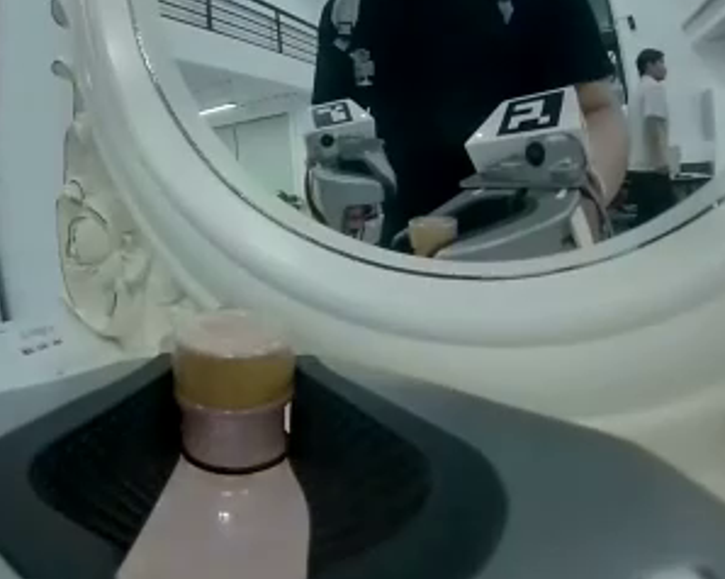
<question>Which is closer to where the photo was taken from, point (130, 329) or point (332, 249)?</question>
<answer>point (332, 249)</answer>
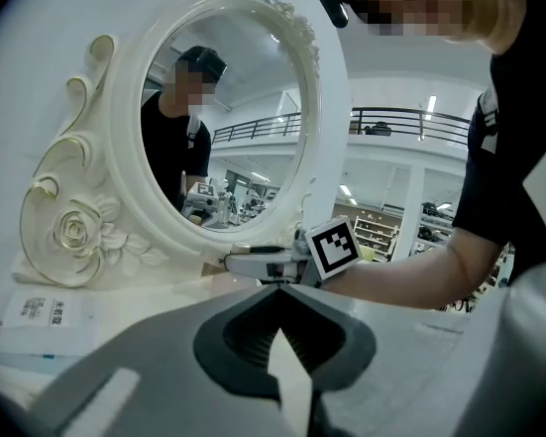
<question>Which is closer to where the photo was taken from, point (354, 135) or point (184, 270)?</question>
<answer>point (184, 270)</answer>
